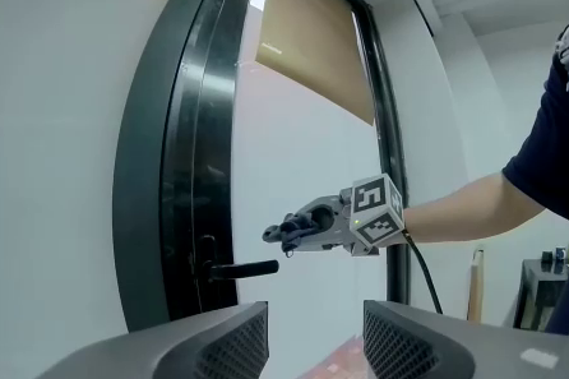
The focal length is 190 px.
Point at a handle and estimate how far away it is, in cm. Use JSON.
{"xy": [236, 269], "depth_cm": 28.4}
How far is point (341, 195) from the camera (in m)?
0.324
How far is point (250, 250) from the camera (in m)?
0.374
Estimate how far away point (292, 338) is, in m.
0.430
